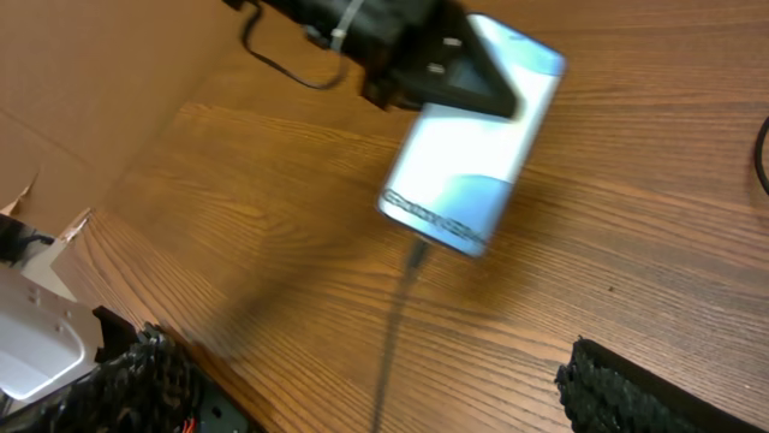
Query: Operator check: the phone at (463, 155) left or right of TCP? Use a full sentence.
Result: To grasp the phone at (463, 155), the jaws have to slide right.
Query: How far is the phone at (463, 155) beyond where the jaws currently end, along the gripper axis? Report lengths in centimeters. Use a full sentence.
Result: The forward distance from the fingertips along the approach axis to the phone at (463, 155) is 18.1 cm.
